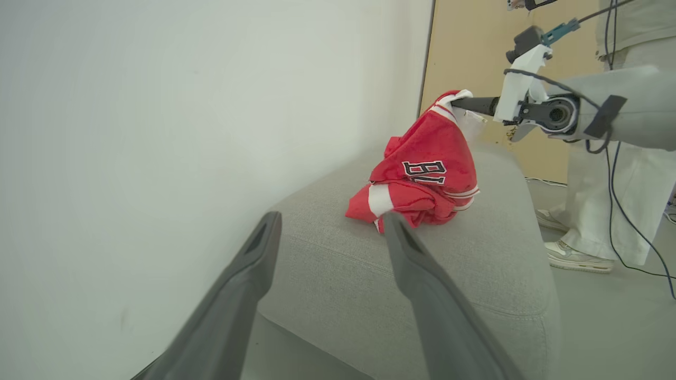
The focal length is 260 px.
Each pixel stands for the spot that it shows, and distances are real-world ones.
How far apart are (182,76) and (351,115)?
657 mm

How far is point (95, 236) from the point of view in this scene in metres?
0.390

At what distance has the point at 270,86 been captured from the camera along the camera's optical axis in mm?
614

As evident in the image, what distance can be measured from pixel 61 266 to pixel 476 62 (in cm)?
203.1

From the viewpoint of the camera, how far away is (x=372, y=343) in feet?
1.315

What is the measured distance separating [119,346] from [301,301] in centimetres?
35.0

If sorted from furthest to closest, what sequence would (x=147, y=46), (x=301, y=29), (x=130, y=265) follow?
(x=301, y=29) → (x=130, y=265) → (x=147, y=46)

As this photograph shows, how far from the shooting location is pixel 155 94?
414mm

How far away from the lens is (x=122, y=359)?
0.464 metres

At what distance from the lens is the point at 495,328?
12.48 inches

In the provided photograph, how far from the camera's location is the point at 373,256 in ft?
1.339

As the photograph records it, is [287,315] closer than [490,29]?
Yes

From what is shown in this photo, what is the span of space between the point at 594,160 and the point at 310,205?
894 mm

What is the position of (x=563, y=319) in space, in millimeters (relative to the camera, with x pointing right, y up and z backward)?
(608, -362, -662)

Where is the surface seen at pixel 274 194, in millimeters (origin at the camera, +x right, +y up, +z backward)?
(-174, -30, -724)

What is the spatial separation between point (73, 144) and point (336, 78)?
2.250 ft

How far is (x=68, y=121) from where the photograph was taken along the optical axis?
0.331 metres

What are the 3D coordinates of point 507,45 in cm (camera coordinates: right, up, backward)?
(102.8, 83.9, -151.1)

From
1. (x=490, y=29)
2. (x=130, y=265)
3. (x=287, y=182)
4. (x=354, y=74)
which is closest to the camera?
(x=130, y=265)

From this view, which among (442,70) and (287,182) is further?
(442,70)

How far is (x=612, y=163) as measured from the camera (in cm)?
73.7

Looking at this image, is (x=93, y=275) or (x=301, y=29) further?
(x=301, y=29)

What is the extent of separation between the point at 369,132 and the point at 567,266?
885mm
